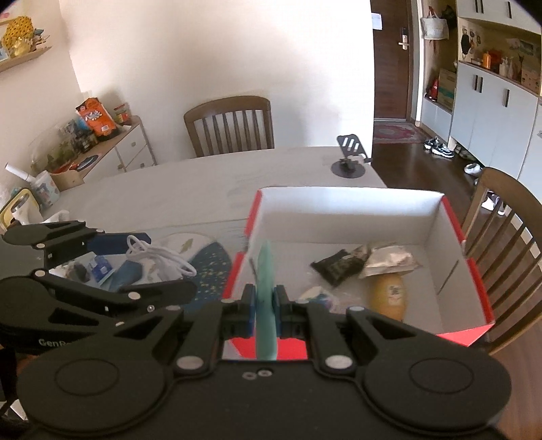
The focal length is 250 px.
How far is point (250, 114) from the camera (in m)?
1.19
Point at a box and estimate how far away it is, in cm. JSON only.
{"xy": [349, 191], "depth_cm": 33.4}
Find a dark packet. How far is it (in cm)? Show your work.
Position in the image: (339, 266)
Edges: (338, 251), (349, 277)
Size in pixels = sqrt((349 - 338)^2 + (277 - 251)^2) = 28 px
Physical size: about 4.0 cm
Distance from the camera = focal length * physical size / size in pixels = 250 * 4.0 / 28 = 35.7 cm
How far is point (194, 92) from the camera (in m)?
1.13
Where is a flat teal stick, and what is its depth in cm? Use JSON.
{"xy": [266, 271], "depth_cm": 13.5}
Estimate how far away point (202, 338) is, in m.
0.07
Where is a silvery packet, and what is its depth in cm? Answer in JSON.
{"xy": [390, 259], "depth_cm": 30.2}
